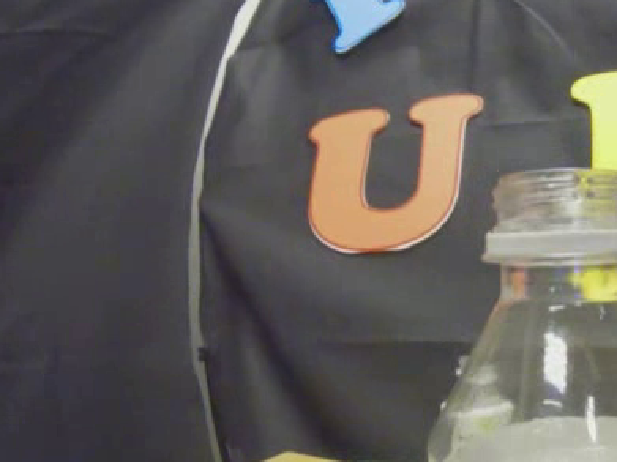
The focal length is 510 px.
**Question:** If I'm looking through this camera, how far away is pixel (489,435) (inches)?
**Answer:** about 3.3 in

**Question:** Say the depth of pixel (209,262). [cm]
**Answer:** about 106.3 cm

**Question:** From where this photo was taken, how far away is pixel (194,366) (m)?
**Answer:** about 1.002 m

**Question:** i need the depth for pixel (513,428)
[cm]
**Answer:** about 8.2 cm

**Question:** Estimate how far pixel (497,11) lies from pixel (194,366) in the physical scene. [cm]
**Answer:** about 94.0 cm

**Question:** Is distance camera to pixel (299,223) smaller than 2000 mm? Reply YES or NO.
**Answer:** YES

